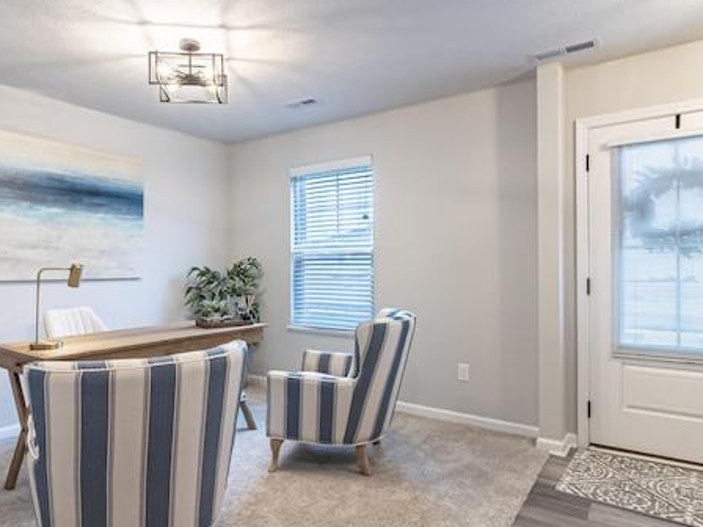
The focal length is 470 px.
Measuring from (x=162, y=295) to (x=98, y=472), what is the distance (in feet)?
10.0

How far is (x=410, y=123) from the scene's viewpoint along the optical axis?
3.93 metres

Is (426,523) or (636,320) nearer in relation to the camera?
(426,523)

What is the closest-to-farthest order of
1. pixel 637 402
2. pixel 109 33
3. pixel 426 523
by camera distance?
pixel 426 523, pixel 109 33, pixel 637 402

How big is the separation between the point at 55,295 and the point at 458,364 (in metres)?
3.16

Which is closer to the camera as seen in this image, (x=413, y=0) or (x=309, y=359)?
(x=413, y=0)

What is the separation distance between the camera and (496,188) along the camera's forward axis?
3.56 m

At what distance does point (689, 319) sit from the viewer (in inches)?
114

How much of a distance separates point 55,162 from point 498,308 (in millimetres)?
3497

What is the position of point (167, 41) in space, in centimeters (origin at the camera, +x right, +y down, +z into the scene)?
(-107, -127, 269)

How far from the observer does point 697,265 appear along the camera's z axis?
287 centimetres

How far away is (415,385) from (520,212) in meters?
1.58

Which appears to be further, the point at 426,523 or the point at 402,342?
the point at 402,342

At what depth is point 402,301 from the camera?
3937mm

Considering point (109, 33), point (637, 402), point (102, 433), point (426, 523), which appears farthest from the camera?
point (637, 402)

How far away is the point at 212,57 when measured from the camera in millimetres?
2532

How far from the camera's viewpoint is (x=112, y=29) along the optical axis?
2519 mm

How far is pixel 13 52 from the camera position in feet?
8.99

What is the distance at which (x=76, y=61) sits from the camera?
9.48 feet

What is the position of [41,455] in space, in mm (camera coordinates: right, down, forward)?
(-991, 614, 1396)

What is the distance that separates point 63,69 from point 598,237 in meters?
3.64

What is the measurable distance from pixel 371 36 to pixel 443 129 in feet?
4.03

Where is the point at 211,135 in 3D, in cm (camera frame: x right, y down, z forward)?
(-140, -126, 461)
